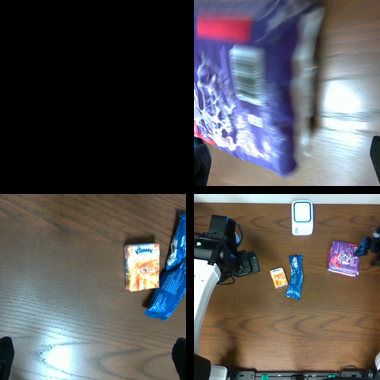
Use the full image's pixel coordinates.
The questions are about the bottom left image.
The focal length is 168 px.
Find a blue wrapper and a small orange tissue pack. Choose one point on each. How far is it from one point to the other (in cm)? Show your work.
Blue wrapper: at (178, 263), depth ≈ 28.6 cm
Small orange tissue pack: at (142, 267), depth ≈ 26.7 cm
Difference in the image plane ≈ 6.9 cm
Depth difference = 28.6 - 26.7 = 1.9 cm
Total distance = √(difference in the image plane² + depth difference²) = √(6.9² + 1.9²) = 7.2 cm
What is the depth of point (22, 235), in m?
0.248
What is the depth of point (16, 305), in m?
0.269
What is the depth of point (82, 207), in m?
0.256
